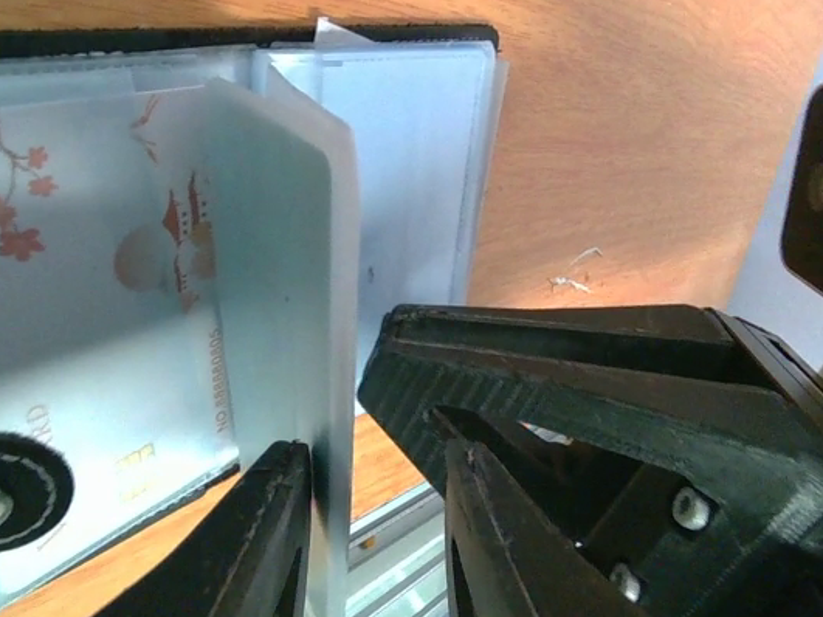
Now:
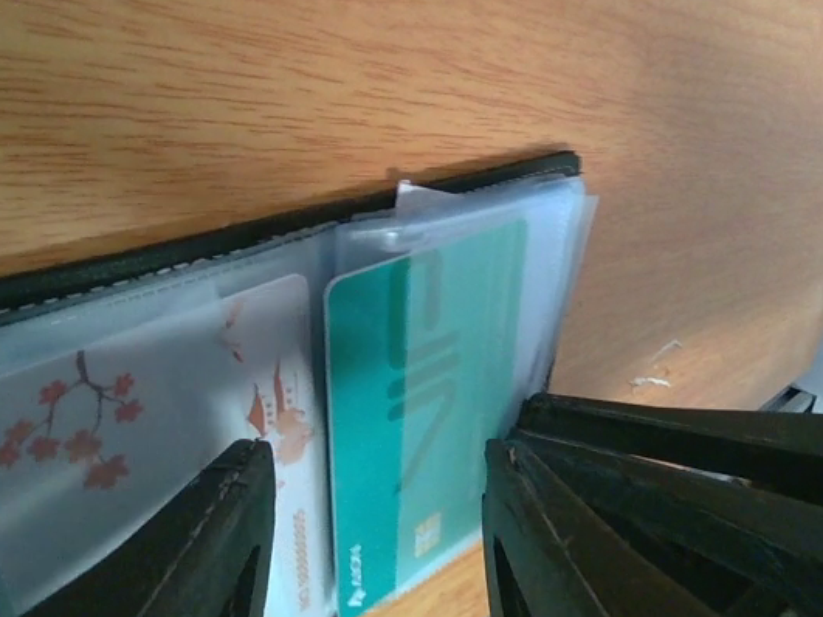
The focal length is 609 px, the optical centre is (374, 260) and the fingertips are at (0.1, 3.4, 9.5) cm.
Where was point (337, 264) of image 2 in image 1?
[254, 86]
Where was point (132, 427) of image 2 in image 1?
[46, 203]
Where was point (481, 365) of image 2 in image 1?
[400, 218]
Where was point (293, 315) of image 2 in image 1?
[209, 128]
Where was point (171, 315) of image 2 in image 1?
[85, 97]
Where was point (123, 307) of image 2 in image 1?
[37, 78]
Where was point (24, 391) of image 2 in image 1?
out of view
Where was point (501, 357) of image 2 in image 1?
[420, 215]
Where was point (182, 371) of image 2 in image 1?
[96, 157]
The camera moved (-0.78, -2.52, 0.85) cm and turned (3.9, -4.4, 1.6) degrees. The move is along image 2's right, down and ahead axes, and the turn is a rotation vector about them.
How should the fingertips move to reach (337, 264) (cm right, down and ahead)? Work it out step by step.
Same point in image 1: (254, 86)
Lens distortion: small
With the camera's turn undone = (254, 86) rotated by (-3.9, 4.4, -1.6) degrees = (299, 135)
Disparity in y = 135 - 264 = -129 px
Pixels from centre = 135 - 260 = -125 px
Depth = (focal length · move down - pixels from centre · move ahead) / disparity = (609 · (-2.52) - (-125) · 0.85) / (-129) = (-1534.68 - (-106.25)) / (-129) = -1428.43 / (-129) = 11.1 cm
Right of the camera = (x - centre x) · depth / focal length = (337 - 374) · 11.1 / 609 = -0.7 cm
Down from the camera = (y - centre y) · depth / focal length = (264 - 260) · 11.1 / 609 = 0.1 cm
Offset = (right, down, depth) - fingertips = (-0.7, 0.1, 11.1) - (0.1, 3.4, 9.5) = (-0.8, -3.3, 1.6) cm
Between the fingers? no
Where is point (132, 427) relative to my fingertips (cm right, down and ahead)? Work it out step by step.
Same point in image 1: (46, 203)
Lens distortion: small
With the camera's turn undone = (46, 203) rotated by (-3.9, 4.4, -1.6) degrees = (104, 254)
Disparity in y = 254 - 427 = -173 px
Pixels from centre = 254 - 260 = -6 px
Depth = (focal length · move down - pixels from centre · move ahead) / disparity = (609 · (-2.52) - (-6) · 0.85) / (-173) = (-1534.68 - (-5.1)) / (-173) = -1529.58 / (-173) = 8.8 cm
Right of the camera = (x - centre x) · depth / focal length = (132 - 374) · 8.8 / 609 = -3.5 cm
Down from the camera = (y - centre y) · depth / focal length = (427 - 260) · 8.8 / 609 = 2.4 cm
Offset = (right, down, depth) - fingertips = (-3.5, 2.4, 8.8) - (0.1, 3.4, 9.5) = (-3.6, -1.0, -0.7) cm
Between the fingers? maybe
